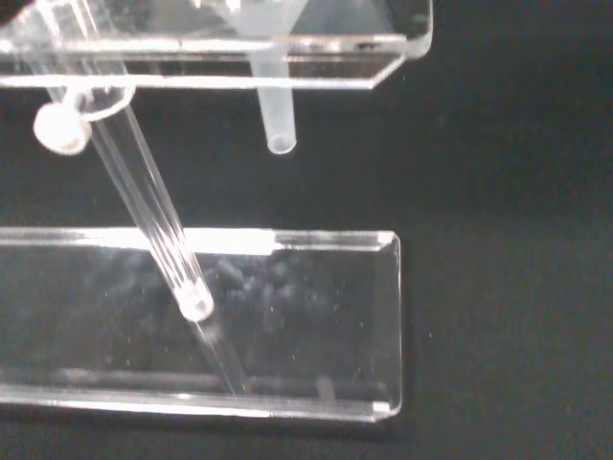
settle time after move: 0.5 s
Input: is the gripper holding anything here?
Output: Nothing clearly visible in its grip
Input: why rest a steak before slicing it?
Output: Resting lets the meat hold on to more of its juices when it's cut.
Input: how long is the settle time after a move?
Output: 0.5 s
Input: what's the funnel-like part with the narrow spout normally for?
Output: Pouring liquids into narrow openings
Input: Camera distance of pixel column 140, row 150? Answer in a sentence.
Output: Looking through the camera, pixel column 140, row 150 is about 7.9 inches away.
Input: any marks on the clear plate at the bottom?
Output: Whitish smudges
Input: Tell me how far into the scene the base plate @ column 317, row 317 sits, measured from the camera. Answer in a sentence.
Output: From the viewpoint of this photo, the base plate @ column 317, row 317 is 11.1 inches away.
